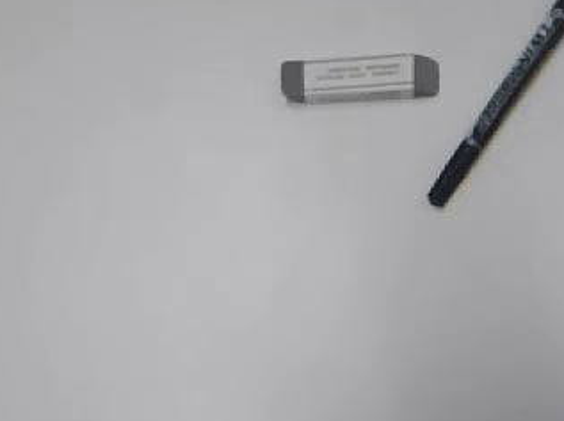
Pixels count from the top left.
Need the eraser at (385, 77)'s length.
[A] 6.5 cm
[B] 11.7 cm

[A]

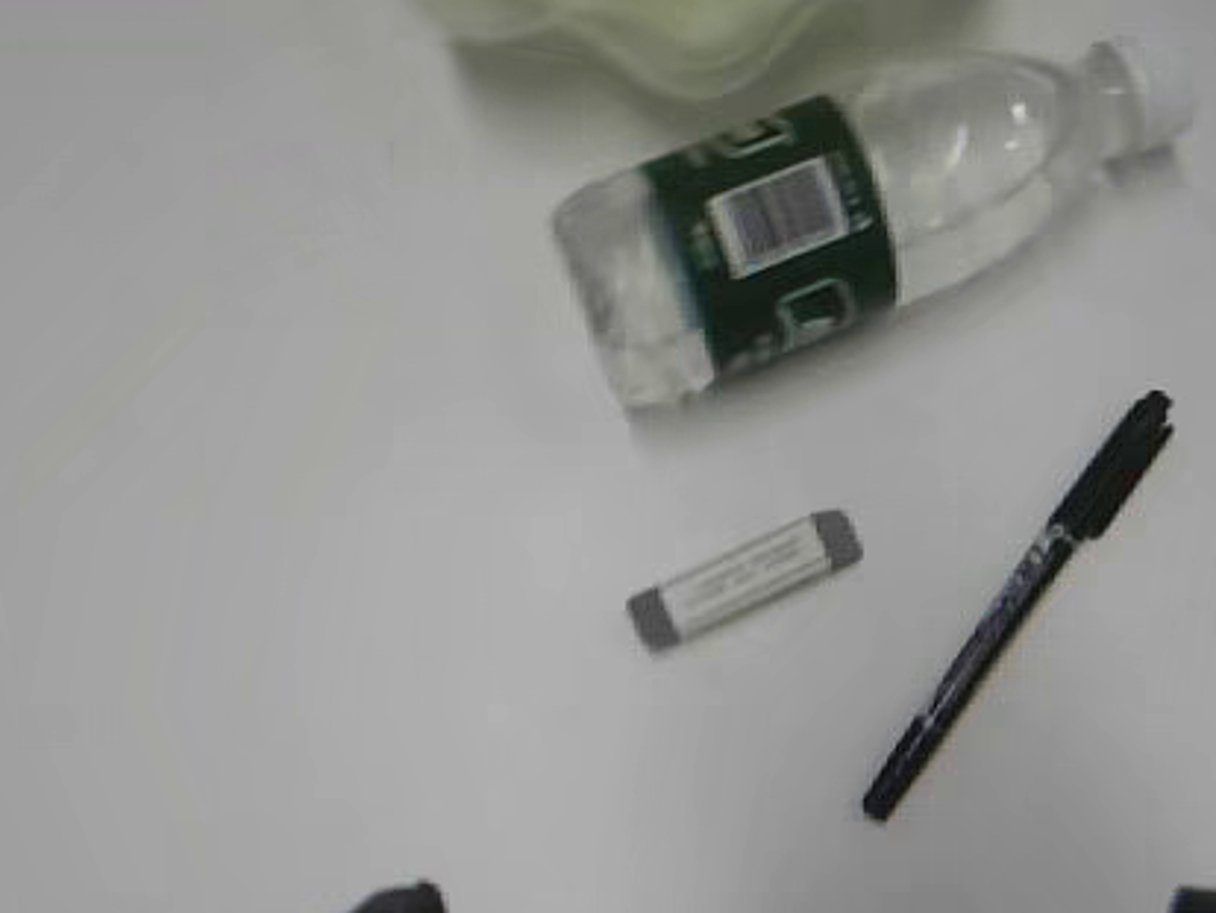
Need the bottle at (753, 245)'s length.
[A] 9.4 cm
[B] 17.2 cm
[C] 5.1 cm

[B]

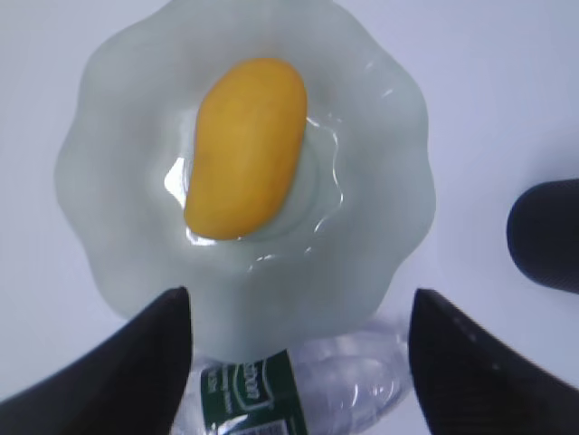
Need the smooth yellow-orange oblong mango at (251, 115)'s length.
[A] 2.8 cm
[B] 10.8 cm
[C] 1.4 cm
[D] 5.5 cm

[B]

